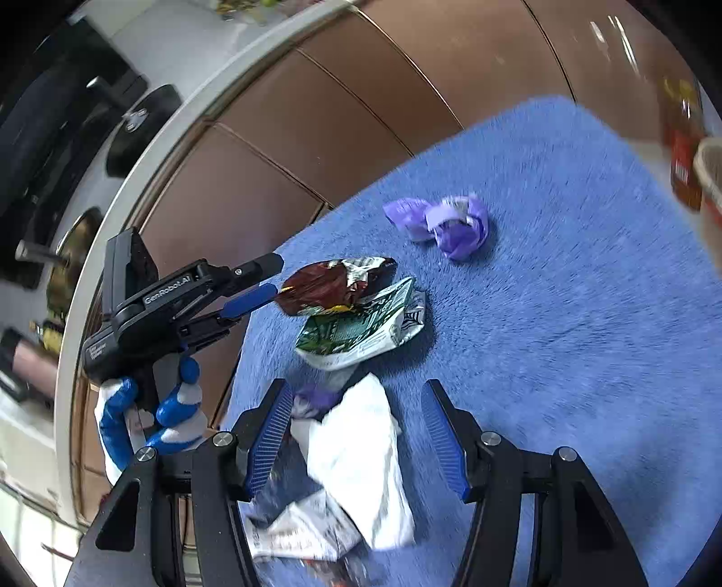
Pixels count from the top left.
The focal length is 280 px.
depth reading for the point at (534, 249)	6.4 inches.
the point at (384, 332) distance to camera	7.6 inches.
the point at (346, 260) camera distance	10.1 inches.
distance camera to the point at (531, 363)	5.5 inches.
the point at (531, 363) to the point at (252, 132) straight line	23.4 inches.
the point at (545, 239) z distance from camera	6.3 inches.
